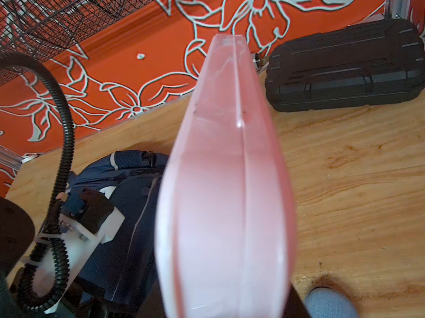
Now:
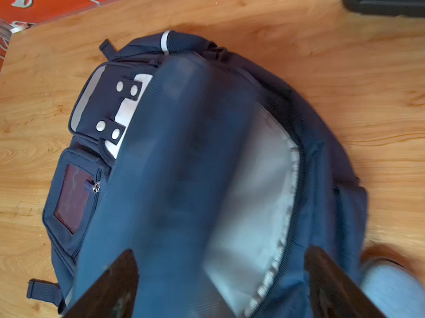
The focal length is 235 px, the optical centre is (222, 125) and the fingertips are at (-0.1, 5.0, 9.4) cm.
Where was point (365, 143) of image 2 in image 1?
[306, 202]
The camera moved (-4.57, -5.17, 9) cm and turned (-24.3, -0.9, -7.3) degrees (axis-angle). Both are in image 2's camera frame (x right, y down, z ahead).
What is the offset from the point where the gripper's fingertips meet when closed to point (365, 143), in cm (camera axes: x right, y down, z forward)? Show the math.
In image 1: (306, 202)
Lens distortion: small
Without the rotation = (306, 202) rotated by (24.3, 0.9, 7.3) degrees = (302, 110)
Parallax in x = 302 - 365 = -63 px
Pixels from centre = 302 - 222 = 80 px
Depth = (focal length · move right - pixels from centre · move ahead) / parallax = (235 · (-4.57) - 80 · 9) / (-63) = (-1073.95 - 720) / (-63) = -1793.95 / (-63) = 28.5 cm
Right of the camera = (x - centre x) · depth / focal length = (365 - 222) · 28.5 / 235 = 17.3 cm
Down from the camera = (y - centre y) · depth / focal length = (143 - 125) · 28.5 / 235 = 2.2 cm
Offset = (right, down, depth) - fingertips = (17.3, 2.2, 28.5) - (-0.1, 5.0, 9.4) = (17.4, -2.8, 19.1) cm
Between the fingers? no
